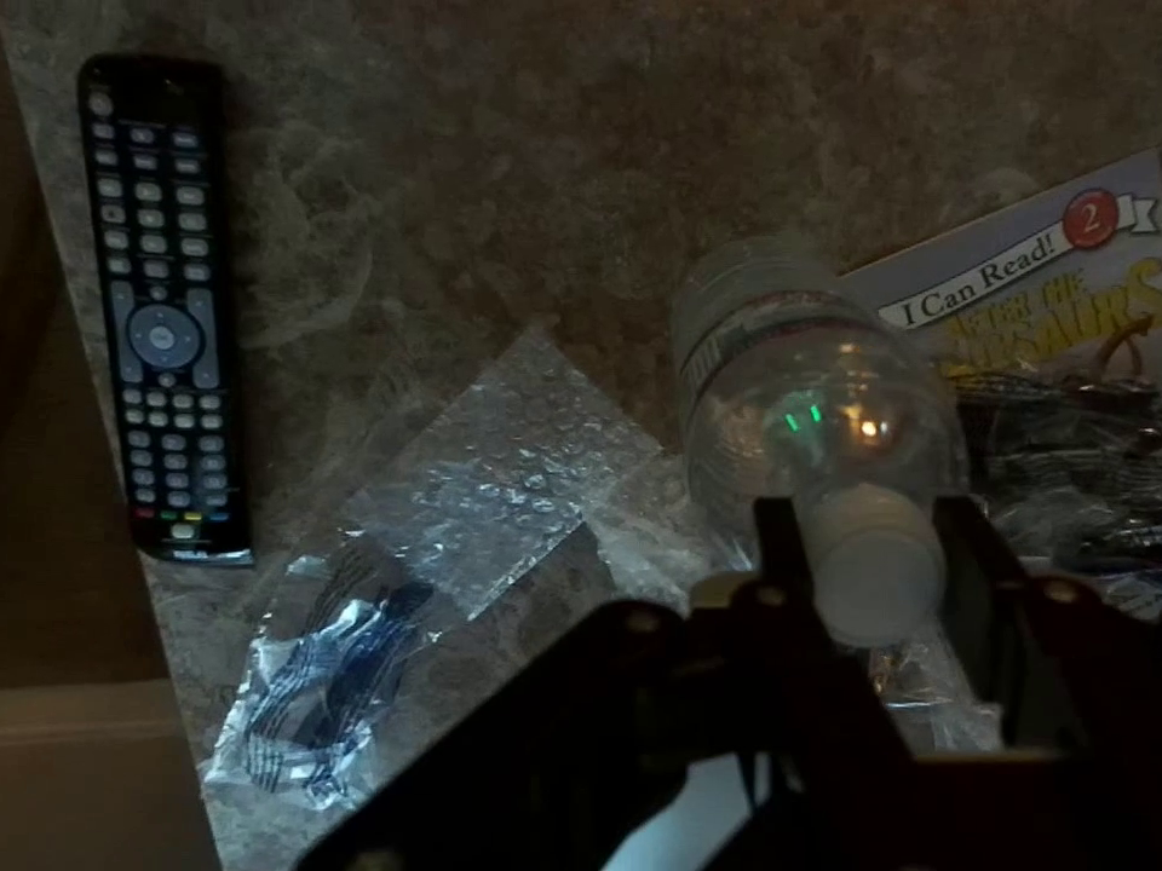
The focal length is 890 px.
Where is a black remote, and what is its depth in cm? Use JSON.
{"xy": [167, 327], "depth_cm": 36.0}
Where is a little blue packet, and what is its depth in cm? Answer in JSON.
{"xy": [341, 688], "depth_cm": 41.0}
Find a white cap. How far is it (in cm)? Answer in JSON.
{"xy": [880, 582], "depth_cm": 16.1}
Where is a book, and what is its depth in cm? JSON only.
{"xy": [996, 272], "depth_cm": 39.7}
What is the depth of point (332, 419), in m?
0.400
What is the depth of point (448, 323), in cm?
38.9
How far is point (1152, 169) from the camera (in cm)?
38.9
